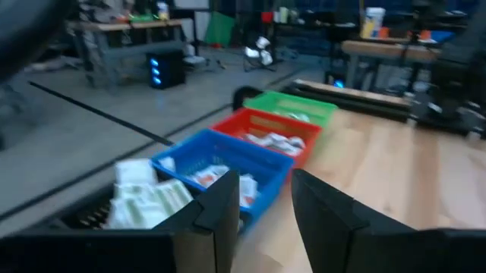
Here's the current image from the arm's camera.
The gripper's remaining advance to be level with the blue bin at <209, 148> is 26 cm.
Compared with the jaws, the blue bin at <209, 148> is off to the left.
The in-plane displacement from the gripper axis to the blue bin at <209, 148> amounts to 7 cm left and 9 cm down.
